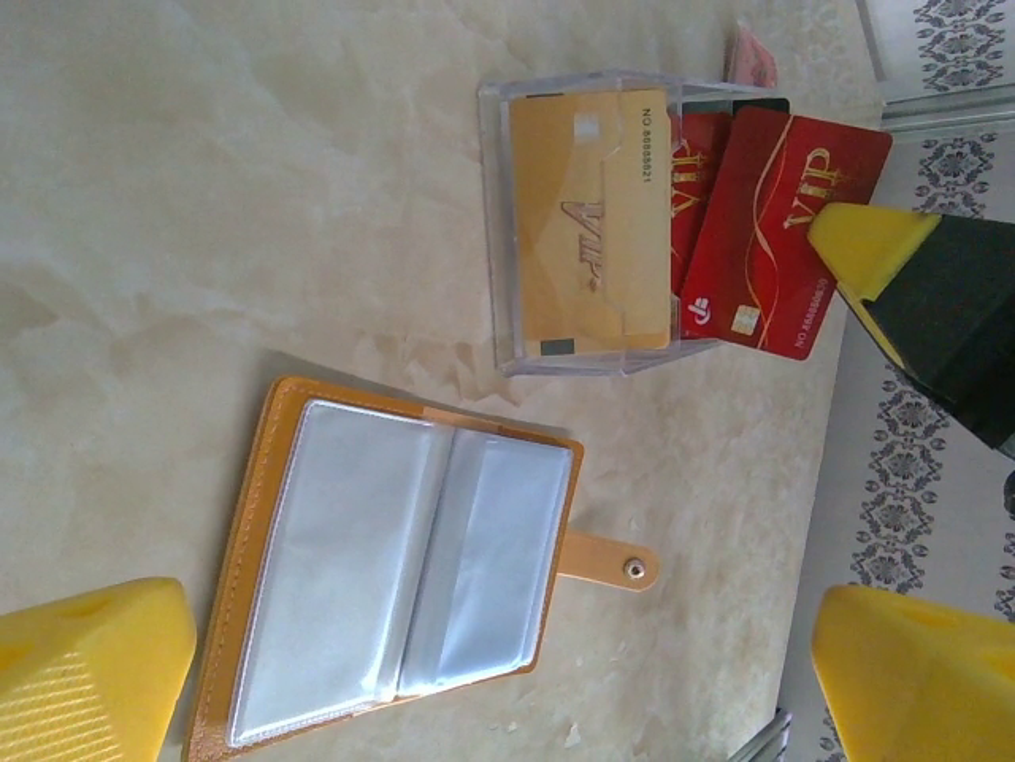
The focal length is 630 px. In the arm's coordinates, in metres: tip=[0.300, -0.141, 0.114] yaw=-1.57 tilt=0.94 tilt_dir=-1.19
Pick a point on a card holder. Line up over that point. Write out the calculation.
Card holder: at (392, 564)
Going straight down, the gripper lands at: (186, 484)
Offset right in the image ≈ 0.060 m
Offset up in the image ≈ -0.040 m
Image right, in the arm's axes = (cos(yaw), sin(yaw)) = (cos(-1.57), sin(-1.57)) = (0.001, -1.000)
Image up, in the arm's axes = (-sin(yaw), cos(yaw)) = (1.000, 0.001)
Move = offset right * image right + offset up * image up = 0.060 * (0.001, -1.000) + (-0.040) * (1.000, 0.001) = (-0.040, -0.060) m
New position = tip + move = (0.300, -0.141) + (-0.040, -0.060) = (0.260, -0.201) m
Length of the move = sqrt((-0.040)^2 + (-0.060)^2) = 0.072 m
Lined up before the move (within 0.02 m)? 0.072 >= 0.02, so no
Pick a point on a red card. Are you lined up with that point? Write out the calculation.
Red card: at (758, 286)
Going straight down, the gripper lands at: (186, 484)
Offset right in the image ≈ 0.186 m
Offset up in the image ≈ 0.050 m
Image right, in the arm's axes = (cos(yaw), sin(yaw)) = (cos(-1.57), sin(-1.57)) = (0.001, -1.000)
Image up, in the arm's axes = (-sin(yaw), cos(yaw)) = (1.000, 0.001)
Move = offset right * image right + offset up * image up = 0.186 * (0.001, -1.000) + 0.050 * (1.000, 0.001) = (0.050, -0.186) m
New position = tip + move = (0.300, -0.141) + (0.050, -0.186) = (0.350, -0.327) m
Length of the move = sqrt(0.050^2 + (-0.186)^2) = 0.193 m
Lined up (within 0.02 m)? 0.193 >= 0.02, so no
